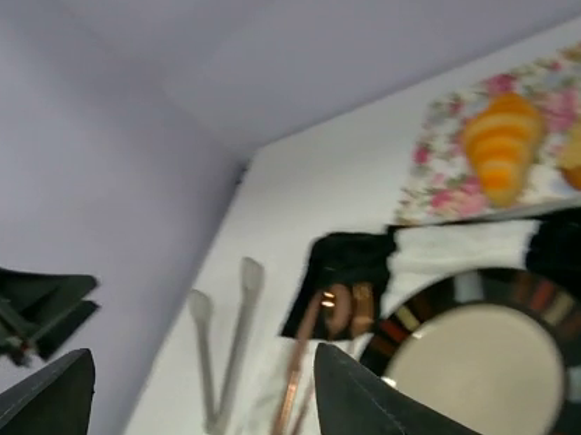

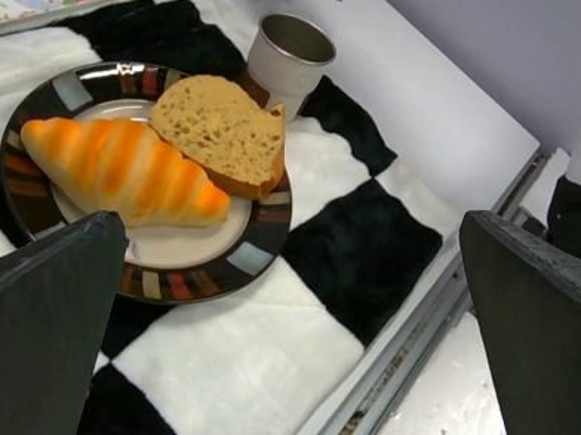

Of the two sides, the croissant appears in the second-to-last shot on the right.
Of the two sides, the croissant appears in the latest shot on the left.
